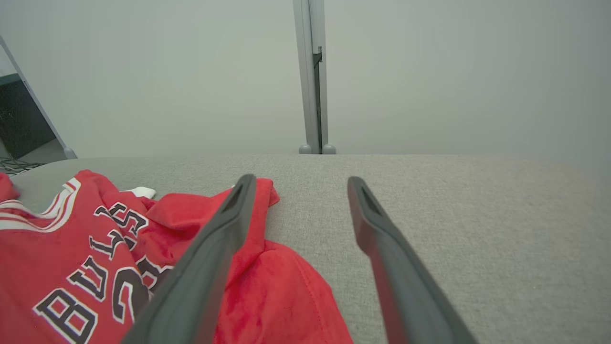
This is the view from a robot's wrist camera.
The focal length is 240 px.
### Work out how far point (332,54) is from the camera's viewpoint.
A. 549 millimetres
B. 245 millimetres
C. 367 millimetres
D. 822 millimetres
A. 549 millimetres

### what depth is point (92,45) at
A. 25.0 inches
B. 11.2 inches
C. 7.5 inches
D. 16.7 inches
A. 25.0 inches

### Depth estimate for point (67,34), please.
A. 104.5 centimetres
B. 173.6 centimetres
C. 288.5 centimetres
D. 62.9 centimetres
D. 62.9 centimetres

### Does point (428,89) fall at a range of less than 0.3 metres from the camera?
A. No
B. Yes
A. No

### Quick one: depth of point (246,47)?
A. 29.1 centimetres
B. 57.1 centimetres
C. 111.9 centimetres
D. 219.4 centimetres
B. 57.1 centimetres

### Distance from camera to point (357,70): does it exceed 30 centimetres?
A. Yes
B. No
A. Yes

